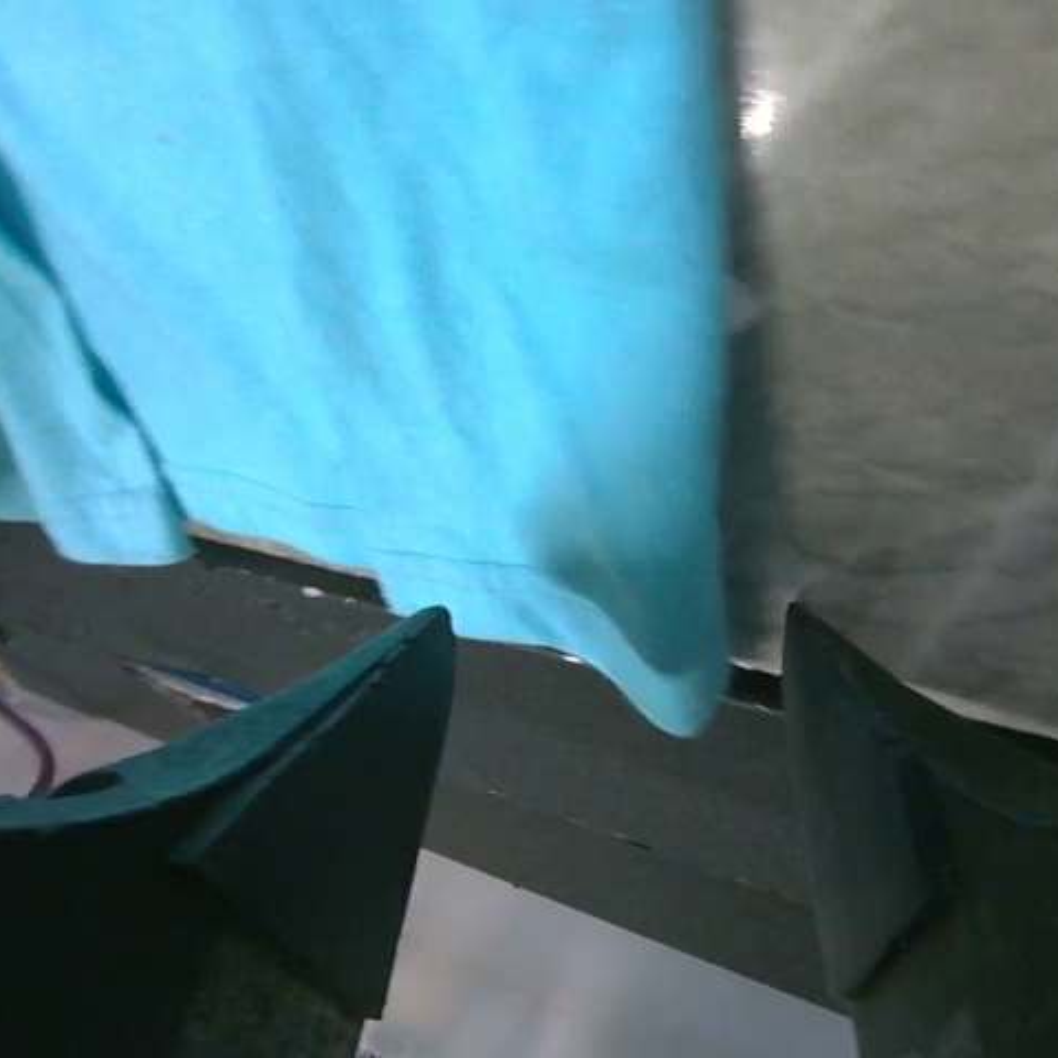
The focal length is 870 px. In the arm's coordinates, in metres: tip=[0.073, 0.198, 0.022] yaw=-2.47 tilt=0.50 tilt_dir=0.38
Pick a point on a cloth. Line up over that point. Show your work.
Cloth: pixel (351, 285)
Where the gripper would land: (620, 625)
Offset right in the image ≈ -0.055 m
Offset up in the image ≈ 0.048 m
Image right, in the arm's axes = (cos(yaw), sin(yaw)) = (cos(-2.47), sin(-2.47)) = (-0.783, -0.622)
Image up, in the arm's axes = (-sin(yaw), cos(yaw)) = (0.622, -0.783)
Move = offset right * image right + offset up * image up = -0.055 * (-0.783, -0.622) + 0.048 * (0.622, -0.783) = (0.073, -0.003) m
Goal = tip + move = (0.073, 0.198) + (0.073, -0.003) = (0.146, 0.195) m
Length of the move = sqrt(0.073^2 + (-0.003)^2) = 0.073 m
Lined up before moving (within 0.02 m)? 0.073 >= 0.02, so no
